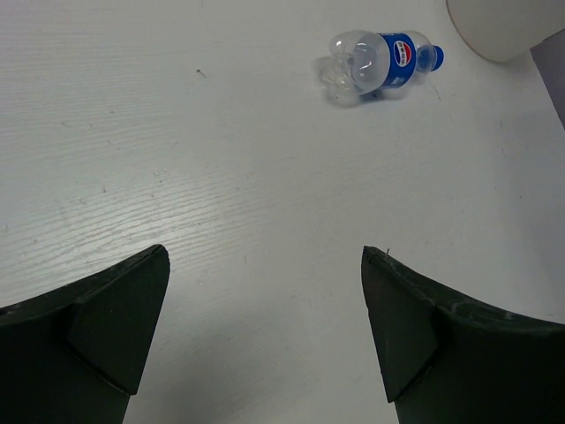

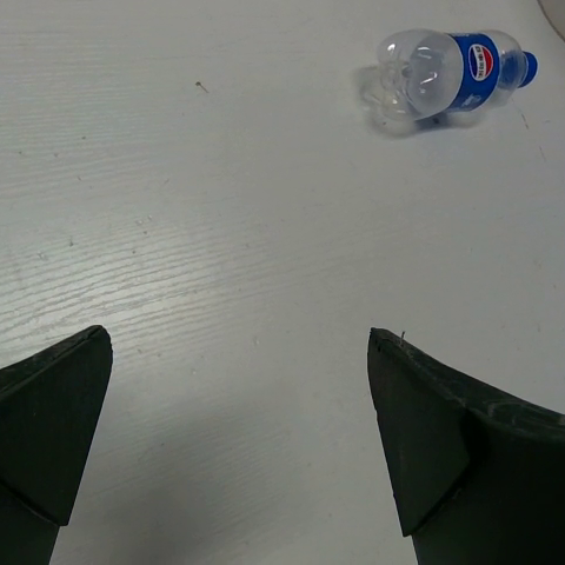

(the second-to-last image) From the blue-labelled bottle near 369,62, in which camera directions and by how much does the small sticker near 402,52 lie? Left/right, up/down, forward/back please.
3.6 cm right, 1.1 cm up and 0.2 cm forward
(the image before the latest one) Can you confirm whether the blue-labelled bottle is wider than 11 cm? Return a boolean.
False
